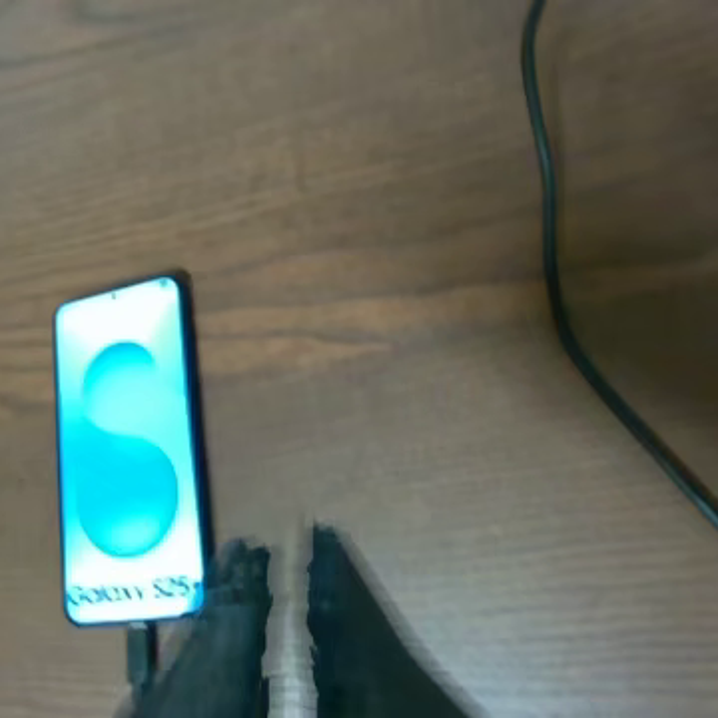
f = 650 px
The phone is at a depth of 313 mm.
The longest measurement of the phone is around 158 mm.
